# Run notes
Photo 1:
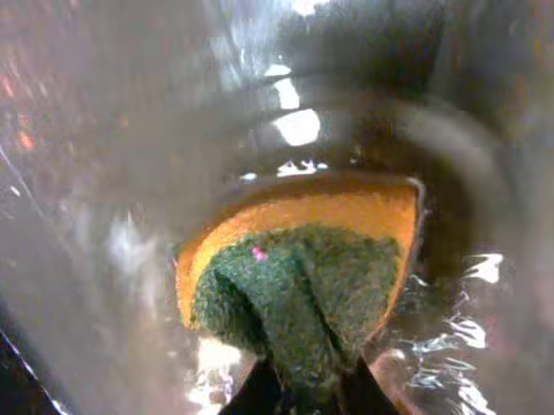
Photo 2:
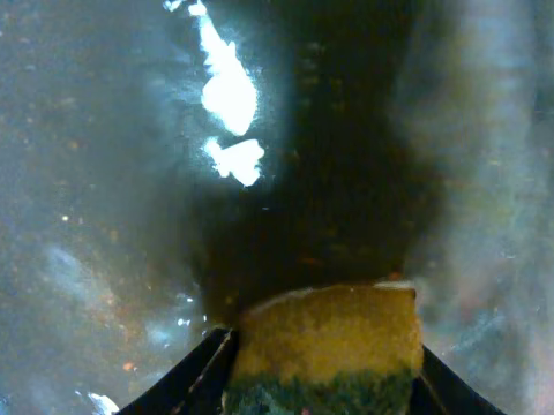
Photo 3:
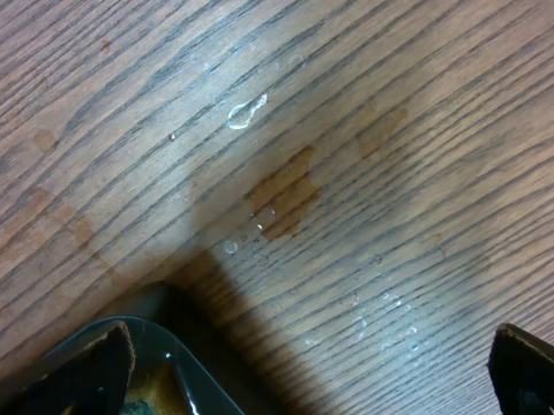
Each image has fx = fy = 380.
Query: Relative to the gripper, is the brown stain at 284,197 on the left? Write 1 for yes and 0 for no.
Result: 1
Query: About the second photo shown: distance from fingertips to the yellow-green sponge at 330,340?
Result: approximately 2.5 centimeters
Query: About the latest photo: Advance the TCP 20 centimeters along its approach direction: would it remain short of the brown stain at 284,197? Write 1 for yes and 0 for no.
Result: 0
